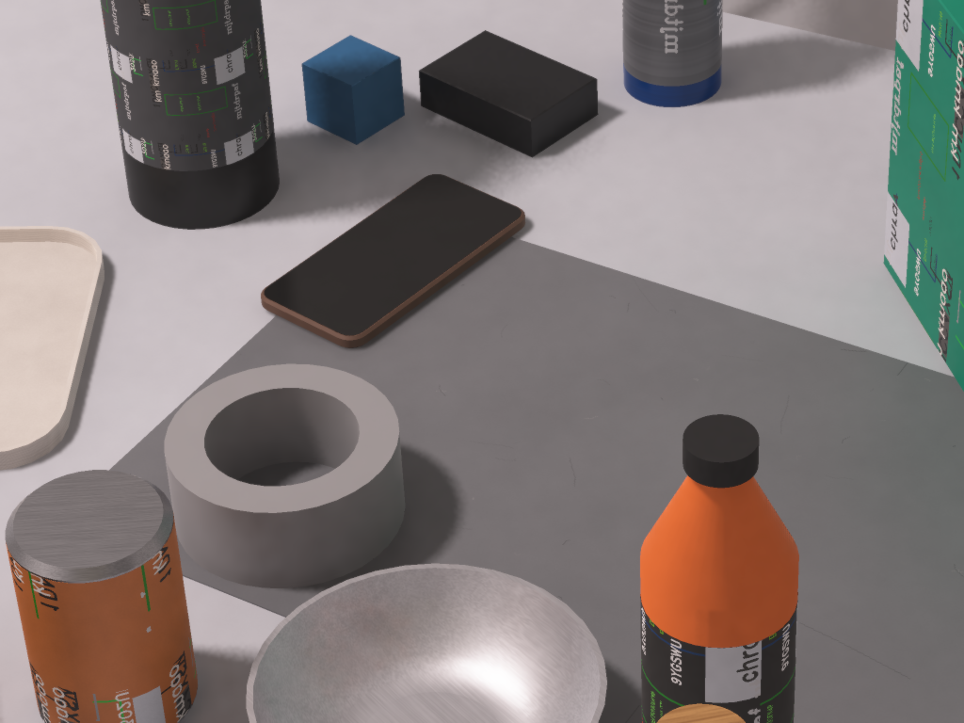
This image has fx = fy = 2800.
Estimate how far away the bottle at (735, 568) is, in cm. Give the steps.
Physical size ~ 6.3 cm
Endpoints: (640, 568), (797, 568)
Size in pixels = 797 - 640 = 157 px
Depth = focal length * physical size / size in pixels = 2800 * 6.3 / 157 = 112.4 cm
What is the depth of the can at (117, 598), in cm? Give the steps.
Physical size ~ 7.2 cm
Endpoints: (19, 613), (183, 589)
Size in pixels = sqrt((183 - 19)**2 + (613 - 589)**2) = 166 px
Depth = focal length * physical size / size in pixels = 2800 * 7.2 / 166 = 121.4 cm
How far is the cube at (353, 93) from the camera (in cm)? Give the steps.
Physical size ~ 6.8 cm
Endpoints: (349, 36), (357, 144)
Size in pixels = sqrt((357 - 349)**2 + (144 - 36)**2) = 108 px
Depth = focal length * physical size / size in pixels = 2800 * 6.8 / 108 = 176.3 cm
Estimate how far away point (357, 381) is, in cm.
139.5
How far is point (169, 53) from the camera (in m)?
1.521
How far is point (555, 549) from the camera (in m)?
1.361
